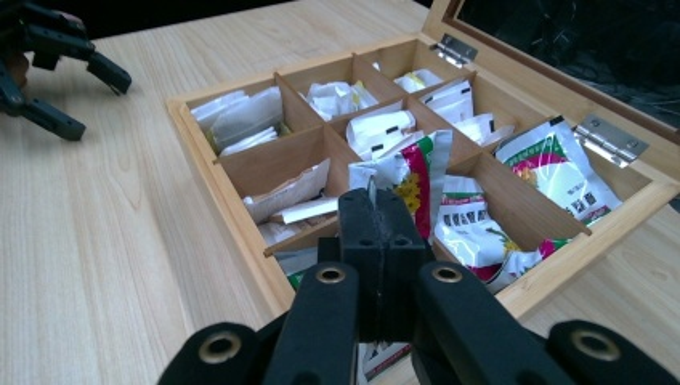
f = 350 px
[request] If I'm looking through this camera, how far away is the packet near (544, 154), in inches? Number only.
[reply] 9
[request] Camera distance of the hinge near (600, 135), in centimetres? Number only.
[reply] 22
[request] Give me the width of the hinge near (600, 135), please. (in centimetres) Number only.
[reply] 2
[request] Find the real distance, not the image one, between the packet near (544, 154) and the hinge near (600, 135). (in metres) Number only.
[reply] 0.04
